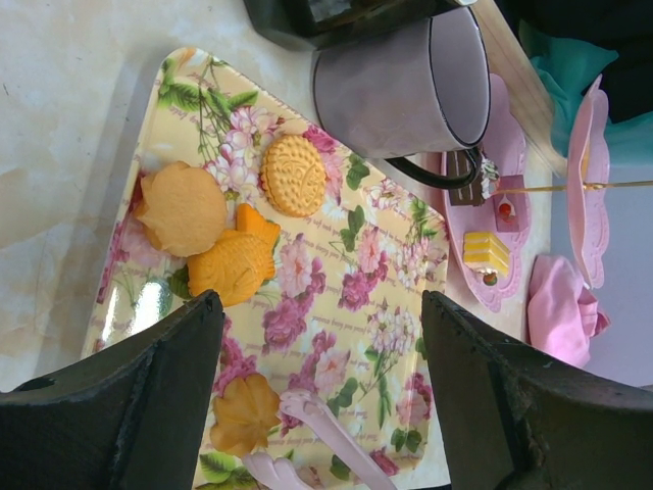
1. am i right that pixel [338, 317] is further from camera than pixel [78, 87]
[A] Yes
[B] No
A
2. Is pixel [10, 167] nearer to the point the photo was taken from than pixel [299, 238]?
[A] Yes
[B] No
A
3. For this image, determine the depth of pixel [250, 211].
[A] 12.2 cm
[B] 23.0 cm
B
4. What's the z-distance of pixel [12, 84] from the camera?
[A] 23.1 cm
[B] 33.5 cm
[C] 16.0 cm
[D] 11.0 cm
C
